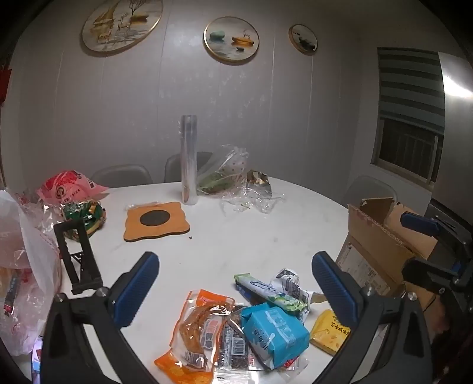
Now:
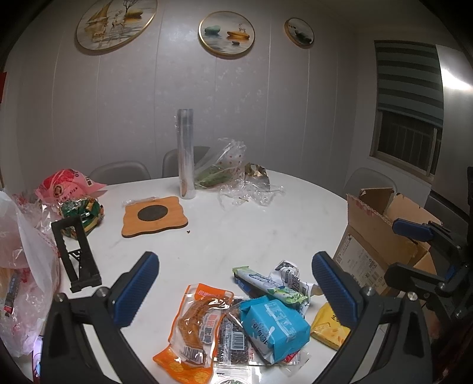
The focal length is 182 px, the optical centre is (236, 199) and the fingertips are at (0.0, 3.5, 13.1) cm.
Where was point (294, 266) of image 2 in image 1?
[295, 274]
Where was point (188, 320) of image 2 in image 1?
[190, 325]
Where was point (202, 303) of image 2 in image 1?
[203, 309]
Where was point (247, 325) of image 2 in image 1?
[247, 331]
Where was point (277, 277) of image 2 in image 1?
[278, 284]
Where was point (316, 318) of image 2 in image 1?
[315, 325]
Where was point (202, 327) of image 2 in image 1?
[204, 332]
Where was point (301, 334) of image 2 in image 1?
[300, 340]
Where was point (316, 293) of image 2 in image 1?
[316, 301]
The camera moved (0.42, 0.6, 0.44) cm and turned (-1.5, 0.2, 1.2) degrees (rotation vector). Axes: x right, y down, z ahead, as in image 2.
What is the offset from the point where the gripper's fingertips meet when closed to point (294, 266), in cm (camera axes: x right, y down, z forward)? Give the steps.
Match in image 1: (295, 274)
Lens distortion: too large to triangulate
Depth ≈ 28.4 cm
Right of the camera ≈ 10.0 cm
Down from the camera ≈ 11.4 cm
From the fingertips = (right, down, depth) - fingertips = (10.0, 11.4, 28.4) - (0.0, 3.5, 13.1) = (10.0, 7.9, 15.3) cm
If I closed now, would that point be between the fingertips? no
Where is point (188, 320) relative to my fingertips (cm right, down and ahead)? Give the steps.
Match in image 1: (190, 325)
Lens distortion: too large to triangulate
Depth ≈ 21.8 cm
Right of the camera ≈ -7.0 cm
Down from the camera ≈ 17.8 cm
From the fingertips = (right, down, depth) - fingertips = (-7.0, 17.8, 21.8) - (0.0, 3.5, 13.1) = (-7.0, 14.3, 8.7) cm
If I closed now, would that point be between the fingertips? no
